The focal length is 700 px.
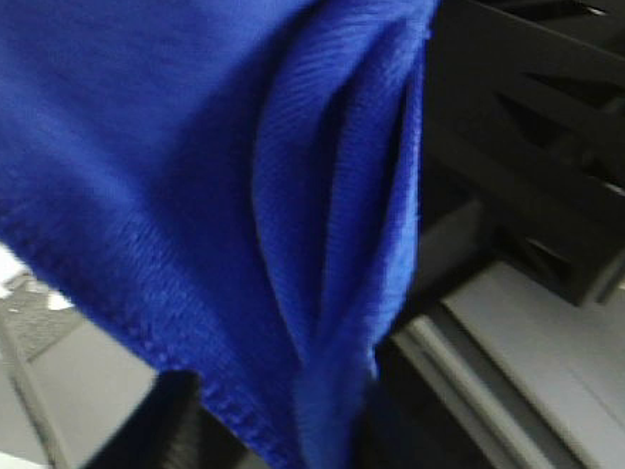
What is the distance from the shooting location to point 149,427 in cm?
9.4

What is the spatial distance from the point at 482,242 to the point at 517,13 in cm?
13.1

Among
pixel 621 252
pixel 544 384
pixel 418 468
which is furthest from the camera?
pixel 544 384

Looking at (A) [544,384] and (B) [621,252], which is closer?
(B) [621,252]

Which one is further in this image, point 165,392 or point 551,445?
point 551,445

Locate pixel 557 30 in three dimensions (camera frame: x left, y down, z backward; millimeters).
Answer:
(-123, -103, -368)

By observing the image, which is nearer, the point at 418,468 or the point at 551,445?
the point at 418,468

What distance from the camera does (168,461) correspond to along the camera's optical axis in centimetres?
8.7

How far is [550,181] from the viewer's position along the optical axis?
293 mm

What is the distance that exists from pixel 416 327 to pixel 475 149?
12.5cm

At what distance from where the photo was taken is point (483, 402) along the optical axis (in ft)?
1.353

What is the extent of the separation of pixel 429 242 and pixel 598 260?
81mm

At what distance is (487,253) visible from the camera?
366mm

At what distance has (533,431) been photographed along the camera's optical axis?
0.402 meters

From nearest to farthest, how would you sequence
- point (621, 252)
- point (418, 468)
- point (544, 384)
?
point (418, 468)
point (621, 252)
point (544, 384)

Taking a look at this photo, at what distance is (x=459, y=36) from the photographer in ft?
1.243

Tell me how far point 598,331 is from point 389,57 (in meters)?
0.285

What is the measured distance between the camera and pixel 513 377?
1.310 ft

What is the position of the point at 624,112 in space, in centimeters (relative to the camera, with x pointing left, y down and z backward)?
(-12.8, -5.0, -30.2)

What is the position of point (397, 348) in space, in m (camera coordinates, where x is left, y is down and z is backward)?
(-0.046, 0.063, -0.390)

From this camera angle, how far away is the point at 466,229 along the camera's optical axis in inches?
13.70

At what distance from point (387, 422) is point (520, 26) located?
1.026 feet

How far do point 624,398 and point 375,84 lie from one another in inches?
11.52
